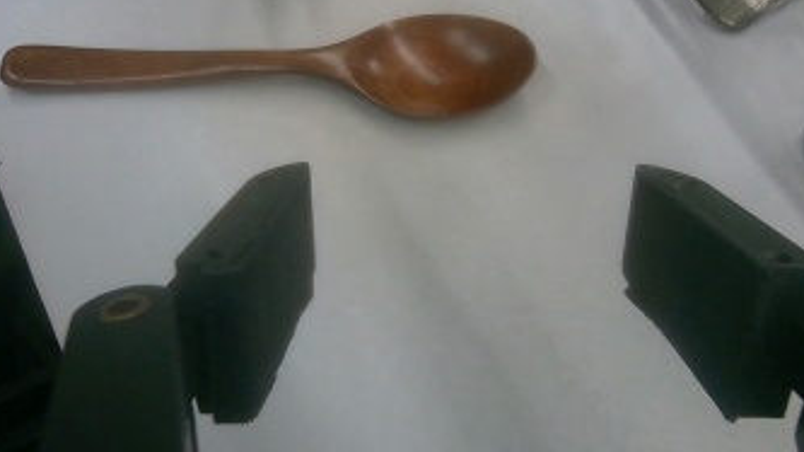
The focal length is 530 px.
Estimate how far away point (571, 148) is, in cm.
19.5
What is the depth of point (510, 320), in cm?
17.3
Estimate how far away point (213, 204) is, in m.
0.18
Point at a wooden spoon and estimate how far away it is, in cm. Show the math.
Location: (435, 66)
Edge pixels: (3, 65), (534, 65)
Apparent size = 534 - 3 = 531 px
Physical size ~ 18.1 cm
Depth = focal length * physical size / apparent size = 530 * 18.1 / 531 = 18.1 cm
